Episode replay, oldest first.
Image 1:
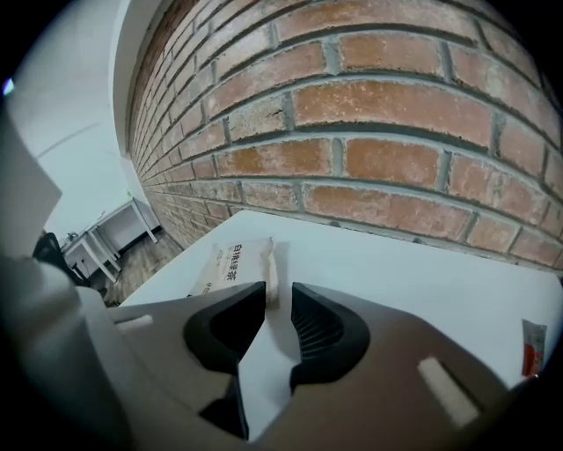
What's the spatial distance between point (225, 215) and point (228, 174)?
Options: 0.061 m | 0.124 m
0.124 m

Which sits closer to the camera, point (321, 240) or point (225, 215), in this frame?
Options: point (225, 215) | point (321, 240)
point (321, 240)

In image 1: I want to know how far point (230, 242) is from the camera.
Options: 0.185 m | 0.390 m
0.185 m

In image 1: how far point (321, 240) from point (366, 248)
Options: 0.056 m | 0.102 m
0.056 m

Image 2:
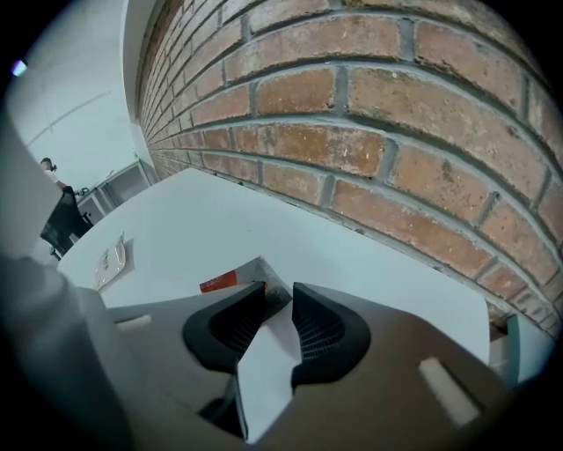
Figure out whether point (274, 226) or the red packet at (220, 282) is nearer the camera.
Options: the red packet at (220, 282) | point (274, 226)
the red packet at (220, 282)

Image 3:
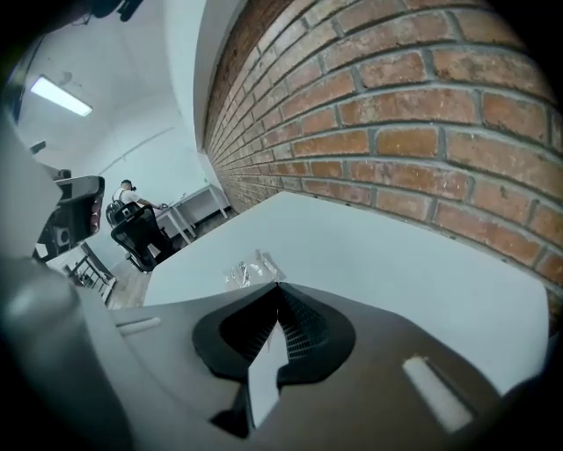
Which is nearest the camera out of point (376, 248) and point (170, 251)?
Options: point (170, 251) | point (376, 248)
point (376, 248)

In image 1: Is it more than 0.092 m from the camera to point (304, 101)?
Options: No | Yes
Yes

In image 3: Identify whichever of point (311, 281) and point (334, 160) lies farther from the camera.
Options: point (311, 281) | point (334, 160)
point (334, 160)

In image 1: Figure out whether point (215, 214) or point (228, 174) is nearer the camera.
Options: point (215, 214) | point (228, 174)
point (228, 174)

